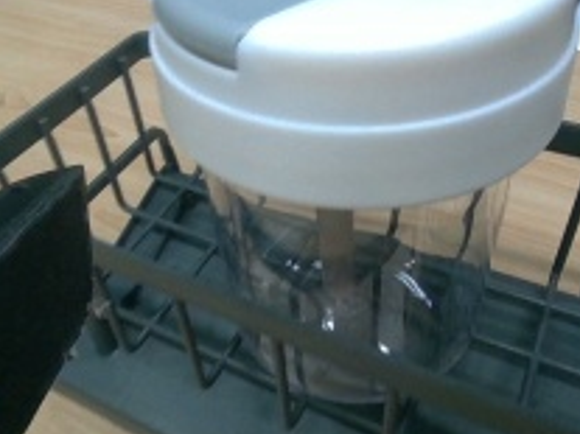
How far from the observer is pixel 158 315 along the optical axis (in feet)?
0.726

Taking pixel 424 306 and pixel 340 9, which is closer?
pixel 340 9

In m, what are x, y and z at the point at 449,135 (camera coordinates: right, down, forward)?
(0.025, -0.013, 0.094)

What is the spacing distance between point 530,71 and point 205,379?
5.47 inches

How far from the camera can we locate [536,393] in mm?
186

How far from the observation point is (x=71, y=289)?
86 millimetres

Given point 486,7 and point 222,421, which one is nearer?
point 486,7

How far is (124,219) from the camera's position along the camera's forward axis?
29.7 centimetres

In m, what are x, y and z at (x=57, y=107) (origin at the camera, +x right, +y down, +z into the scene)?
(-0.074, -0.035, 0.189)

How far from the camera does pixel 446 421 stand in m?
0.188

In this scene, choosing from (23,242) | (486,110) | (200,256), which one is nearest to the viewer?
(23,242)

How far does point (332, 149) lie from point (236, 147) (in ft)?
0.057

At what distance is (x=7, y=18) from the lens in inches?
18.29

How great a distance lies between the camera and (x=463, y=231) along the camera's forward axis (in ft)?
0.396

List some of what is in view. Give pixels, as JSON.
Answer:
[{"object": "clear container", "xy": [357, 287]}, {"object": "rack", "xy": [147, 245]}]

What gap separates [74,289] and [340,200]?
0.044 m

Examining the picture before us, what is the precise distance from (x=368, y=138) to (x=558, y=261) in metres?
0.125

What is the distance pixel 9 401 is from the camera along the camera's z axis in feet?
0.234
